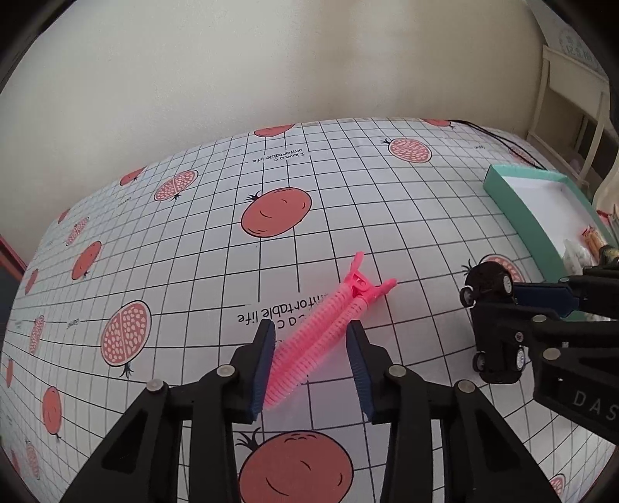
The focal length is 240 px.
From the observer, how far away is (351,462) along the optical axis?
0.099m

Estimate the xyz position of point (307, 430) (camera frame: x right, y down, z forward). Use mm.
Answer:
(-1, 93, 113)

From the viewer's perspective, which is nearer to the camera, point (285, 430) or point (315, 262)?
point (285, 430)

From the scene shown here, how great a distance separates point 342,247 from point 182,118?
40.9cm

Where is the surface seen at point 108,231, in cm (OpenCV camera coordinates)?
(-29.2, -5.2, 25.2)

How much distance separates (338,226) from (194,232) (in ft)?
0.460

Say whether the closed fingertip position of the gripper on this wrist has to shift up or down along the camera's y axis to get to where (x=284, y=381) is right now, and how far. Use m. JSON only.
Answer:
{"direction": "down", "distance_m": 0.026}

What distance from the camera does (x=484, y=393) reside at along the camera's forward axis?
106mm

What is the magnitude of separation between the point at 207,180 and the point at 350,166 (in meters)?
0.177

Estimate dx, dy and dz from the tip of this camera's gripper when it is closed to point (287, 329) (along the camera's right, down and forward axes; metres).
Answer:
(-0.014, 0.006, 0.021)

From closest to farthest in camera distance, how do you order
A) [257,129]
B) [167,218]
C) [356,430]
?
[356,430]
[167,218]
[257,129]

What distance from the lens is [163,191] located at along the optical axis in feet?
0.916

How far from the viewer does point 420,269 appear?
166 millimetres

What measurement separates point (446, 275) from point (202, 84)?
46.2 centimetres

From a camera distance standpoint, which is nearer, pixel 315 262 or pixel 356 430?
pixel 356 430

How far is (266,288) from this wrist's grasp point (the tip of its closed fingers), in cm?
5.5

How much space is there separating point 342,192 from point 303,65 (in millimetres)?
285

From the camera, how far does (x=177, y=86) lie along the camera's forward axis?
0.288 metres

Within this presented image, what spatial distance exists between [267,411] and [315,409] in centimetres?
2.9

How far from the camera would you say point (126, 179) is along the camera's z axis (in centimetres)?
34.0

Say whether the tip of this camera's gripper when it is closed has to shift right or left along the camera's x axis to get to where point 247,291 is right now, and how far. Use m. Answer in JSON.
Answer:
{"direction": "left", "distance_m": 0.045}

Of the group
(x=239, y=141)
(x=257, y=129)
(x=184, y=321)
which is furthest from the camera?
(x=257, y=129)

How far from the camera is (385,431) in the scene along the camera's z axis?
4.22 inches

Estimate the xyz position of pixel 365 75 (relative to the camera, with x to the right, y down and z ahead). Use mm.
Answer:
(102, -345, 316)

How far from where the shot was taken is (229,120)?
0.365m

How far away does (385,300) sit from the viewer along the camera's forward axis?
0.155 metres
